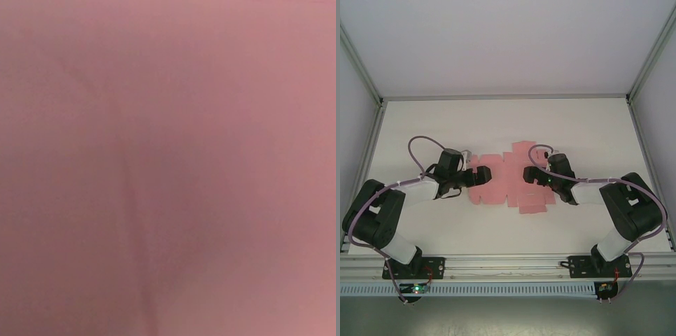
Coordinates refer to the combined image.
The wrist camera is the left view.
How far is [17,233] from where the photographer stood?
0.104 meters

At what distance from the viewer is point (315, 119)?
0.155m

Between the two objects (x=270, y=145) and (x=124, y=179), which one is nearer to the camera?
(x=124, y=179)

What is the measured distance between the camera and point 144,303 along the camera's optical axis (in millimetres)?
118

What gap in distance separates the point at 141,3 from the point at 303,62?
5.6 centimetres

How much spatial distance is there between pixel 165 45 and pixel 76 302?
2.48 inches

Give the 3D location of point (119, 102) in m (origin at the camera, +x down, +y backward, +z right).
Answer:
(-0.015, -0.120, -0.011)

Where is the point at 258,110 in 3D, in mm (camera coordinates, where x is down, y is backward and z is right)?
(-16, -143, 25)

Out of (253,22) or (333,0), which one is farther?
(333,0)

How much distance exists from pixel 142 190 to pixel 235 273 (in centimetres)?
3.5

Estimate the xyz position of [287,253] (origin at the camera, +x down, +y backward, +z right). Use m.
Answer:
(0.024, -0.145, 0.034)

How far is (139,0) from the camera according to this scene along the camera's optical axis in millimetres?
126

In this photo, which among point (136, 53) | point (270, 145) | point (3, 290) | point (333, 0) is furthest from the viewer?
point (333, 0)

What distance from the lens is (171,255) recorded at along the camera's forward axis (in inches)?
4.88

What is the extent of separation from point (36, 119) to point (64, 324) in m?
0.042

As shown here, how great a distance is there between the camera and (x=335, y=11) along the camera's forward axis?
165mm

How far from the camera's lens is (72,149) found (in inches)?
4.42

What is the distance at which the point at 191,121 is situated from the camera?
130mm

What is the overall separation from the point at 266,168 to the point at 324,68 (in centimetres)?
4.2

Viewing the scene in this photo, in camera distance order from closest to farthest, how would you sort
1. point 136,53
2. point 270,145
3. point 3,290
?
point 3,290 → point 136,53 → point 270,145

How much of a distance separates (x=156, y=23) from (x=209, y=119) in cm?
2.7

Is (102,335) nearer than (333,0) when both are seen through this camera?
Yes

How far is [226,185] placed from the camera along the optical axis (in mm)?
135
